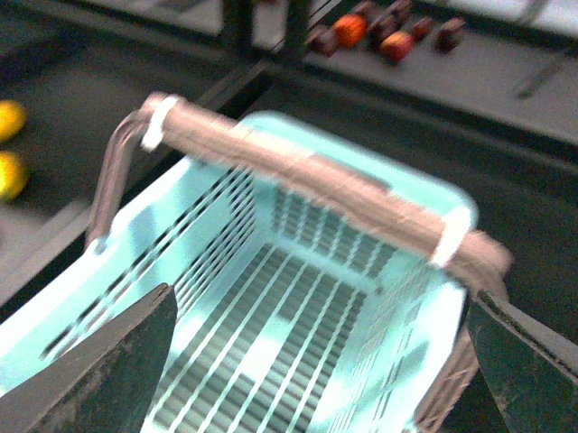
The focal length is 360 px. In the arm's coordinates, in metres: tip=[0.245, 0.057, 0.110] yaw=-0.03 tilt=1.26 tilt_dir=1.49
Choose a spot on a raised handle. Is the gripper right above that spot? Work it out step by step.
Raised handle: at (316, 181)
Spot straight below the gripper: below the image
Error right in the image ≈ 0.018 m
Error up in the image ≈ 0.117 m
Image right, in the arm's axes = (cos(yaw), sin(yaw)) = (cos(-0.03), sin(-0.03)) = (1.000, -0.030)
Image up, in the arm's axes = (-sin(yaw), cos(yaw)) = (0.030, 1.000)
Move = error right × image right + error up × image up = 0.018 × (1.000, -0.030) + 0.117 × (0.030, 1.000) = (0.022, 0.116) m
New position = tip + move = (0.245, 0.057) + (0.022, 0.116) = (0.267, 0.173) m
Length of the move = √(0.022² + 0.116²) = 0.118 m
Lined up (within 0.02 m)? 0.118 ≥ 0.02, so no
